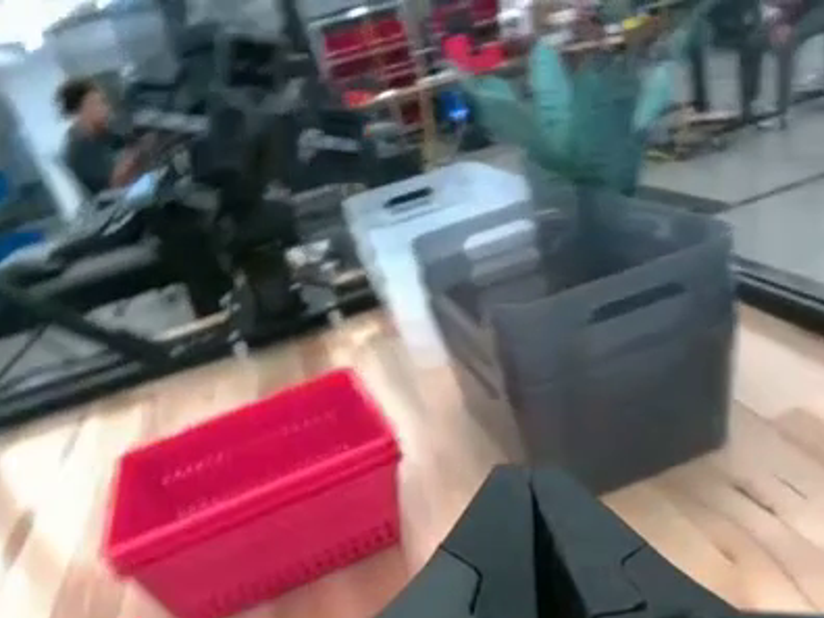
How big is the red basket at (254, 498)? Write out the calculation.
True size: about 14.2 cm
Edge pixels: (108, 561), (396, 446)
Apparent size = sqrt((396 - 108)^2 + (561 - 446)^2) = 310 px
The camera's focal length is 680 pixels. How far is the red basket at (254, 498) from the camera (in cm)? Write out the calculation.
Depth = focal length * true size / apparent size = 680 * 14.2 / 310 = 31.1 cm
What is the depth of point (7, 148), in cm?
283.0
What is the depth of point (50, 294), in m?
1.212
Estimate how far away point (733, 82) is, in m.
3.701
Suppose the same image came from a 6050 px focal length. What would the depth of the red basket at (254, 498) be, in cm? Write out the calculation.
Depth = focal length * true size / apparent size = 6050 * 14.2 / 310 = 277.1 cm
